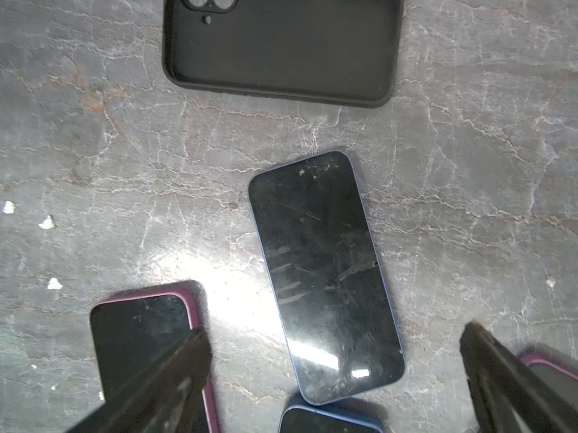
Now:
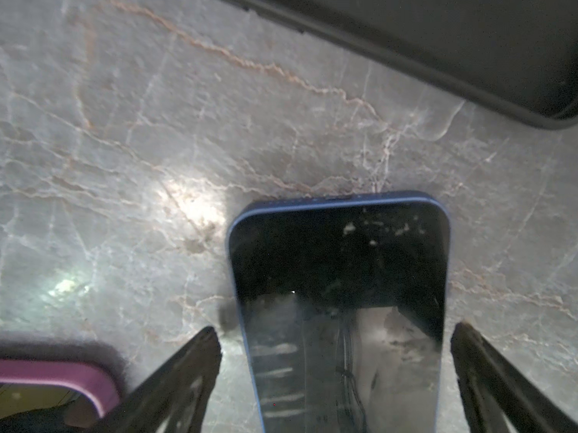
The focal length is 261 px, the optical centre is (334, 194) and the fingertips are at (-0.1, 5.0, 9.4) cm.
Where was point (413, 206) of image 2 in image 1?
[328, 154]
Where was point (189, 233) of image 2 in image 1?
[230, 198]
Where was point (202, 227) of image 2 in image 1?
[236, 193]
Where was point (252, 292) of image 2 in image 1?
[262, 216]
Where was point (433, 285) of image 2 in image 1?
[350, 192]
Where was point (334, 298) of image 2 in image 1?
[303, 211]
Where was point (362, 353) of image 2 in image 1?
[326, 245]
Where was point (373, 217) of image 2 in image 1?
[312, 164]
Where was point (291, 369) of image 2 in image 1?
[289, 264]
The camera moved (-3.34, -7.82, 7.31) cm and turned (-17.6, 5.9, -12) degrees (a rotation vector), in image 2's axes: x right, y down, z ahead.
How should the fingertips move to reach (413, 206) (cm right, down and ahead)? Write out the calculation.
Same point in image 1: (328, 154)
Lens distortion: small
Corrected for the turn = (328, 154) rotated by (17.6, -5.9, 12) degrees = (317, 61)
Disparity in y = 61 - 206 = -145 px
Pixels from centre = 61 - 194 = -133 px
Depth = (focal length * move down - pixels from centre * move ahead) / disparity = (261 * (-7.82) - (-133) * 7.31) / (-145) = (-2041.02 - (-972.23)) / (-145) = -1068.79 / (-145) = 7.4 cm
Right of the camera = (x - centre x) * depth / focal length = (413 - 334) * 7.4 / 261 = 2.2 cm
Down from the camera = (y - centre y) * depth / focal length = (206 - 194) * 7.4 / 261 = 0.3 cm
From the fingertips = (right, down, depth) - fingertips = (2.2, 0.3, 7.4) - (-0.1, 5.0, 9.4) = (2.3, -4.7, -2.0) cm
Would the fingertips close on that exact spot? no
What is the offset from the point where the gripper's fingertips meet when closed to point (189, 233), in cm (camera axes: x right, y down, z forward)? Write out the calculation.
Same point in image 1: (230, 198)
Lens distortion: small
Corrected for the turn = (230, 198) rotated by (17.6, -5.9, 12) degrees = (201, 86)
Disparity in y = 86 - 233 = -147 px
Pixels from centre = 86 - 194 = -108 px
Depth = (focal length * move down - pixels from centre * move ahead) / disparity = (261 * (-7.82) - (-108) * 7.31) / (-147) = (-2041.02 - (-789.48)) / (-147) = -1251.54 / (-147) = 8.5 cm
Right of the camera = (x - centre x) * depth / focal length = (189 - 334) * 8.5 / 261 = -4.7 cm
Down from the camera = (y - centre y) * depth / focal length = (233 - 194) * 8.5 / 261 = 1.3 cm
From the fingertips = (right, down, depth) - fingertips = (-4.7, 1.3, 8.5) - (-0.1, 5.0, 9.4) = (-4.6, -3.7, -0.9) cm
Would the fingertips close on that exact spot? no
